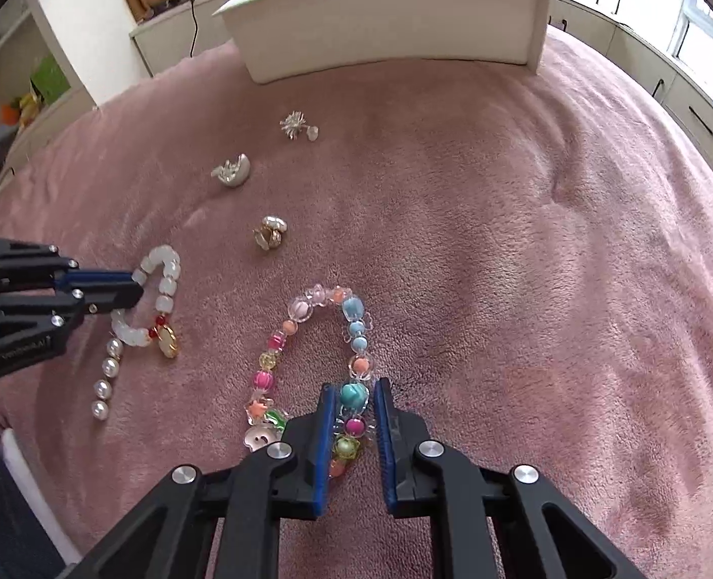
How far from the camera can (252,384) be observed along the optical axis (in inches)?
5.13

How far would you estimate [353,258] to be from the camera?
0.497 ft

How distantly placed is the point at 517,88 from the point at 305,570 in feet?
1.138

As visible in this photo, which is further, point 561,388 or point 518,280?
point 518,280

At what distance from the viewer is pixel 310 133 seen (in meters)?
0.187

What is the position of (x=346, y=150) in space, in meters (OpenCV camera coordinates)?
(-0.006, -0.088, 0.184)

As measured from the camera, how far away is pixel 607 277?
4.68 inches

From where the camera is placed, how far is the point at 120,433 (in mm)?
122

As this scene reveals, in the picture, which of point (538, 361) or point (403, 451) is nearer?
point (403, 451)

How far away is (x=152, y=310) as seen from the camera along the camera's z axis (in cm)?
15.3

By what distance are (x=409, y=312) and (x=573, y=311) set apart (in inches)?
2.99

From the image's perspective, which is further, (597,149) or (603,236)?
(597,149)

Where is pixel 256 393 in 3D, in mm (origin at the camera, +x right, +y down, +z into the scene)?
(-44, 46, 128)

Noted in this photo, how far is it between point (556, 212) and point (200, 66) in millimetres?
444

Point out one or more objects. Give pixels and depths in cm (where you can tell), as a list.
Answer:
- pearl drop earring (106, 375): 13.5 cm
- colourful bead bracelet (301, 311)

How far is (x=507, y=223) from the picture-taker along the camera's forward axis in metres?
0.144

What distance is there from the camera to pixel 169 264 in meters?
0.160

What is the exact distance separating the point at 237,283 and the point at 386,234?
0.264ft
